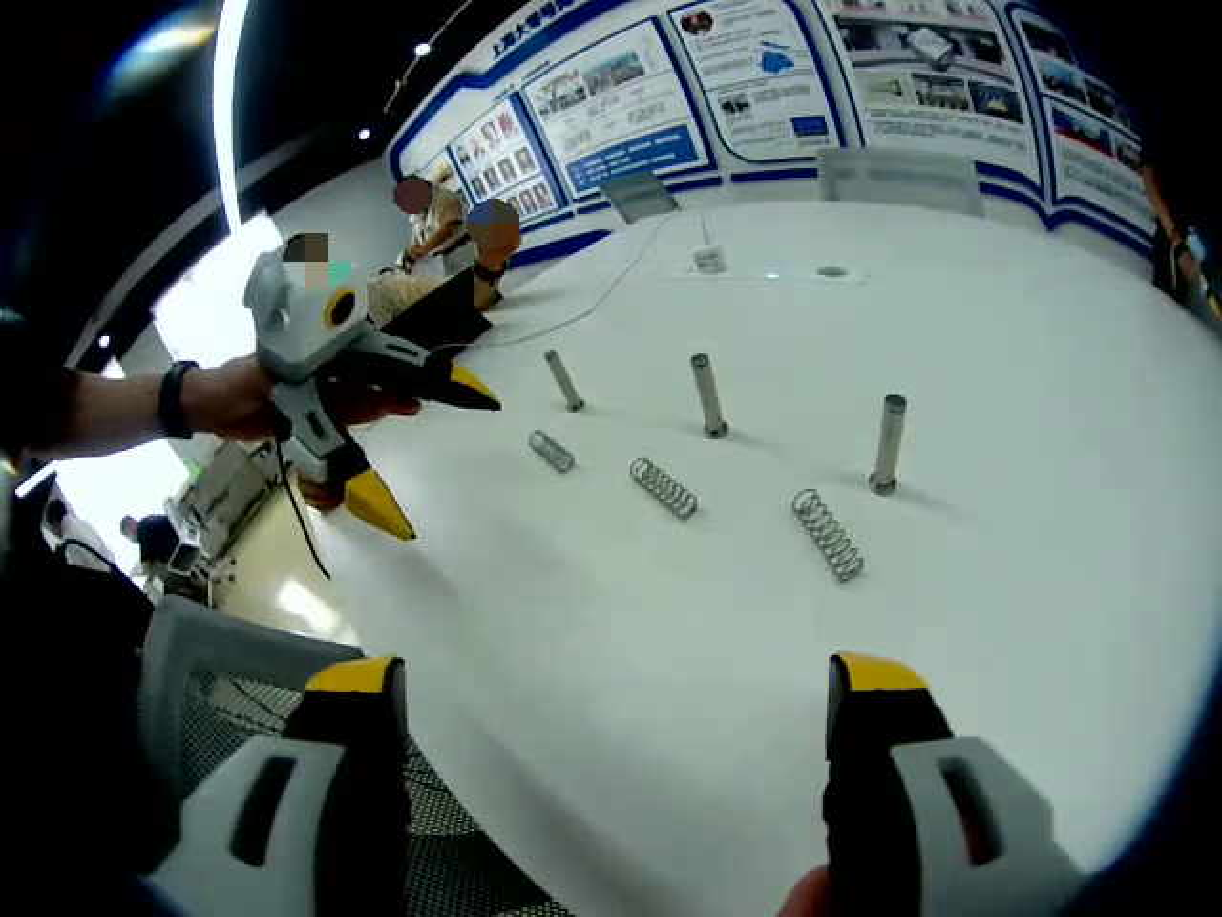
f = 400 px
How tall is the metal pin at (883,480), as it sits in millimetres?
57 mm

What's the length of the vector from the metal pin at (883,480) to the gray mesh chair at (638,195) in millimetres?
2109 mm

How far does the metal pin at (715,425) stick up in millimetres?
56 mm

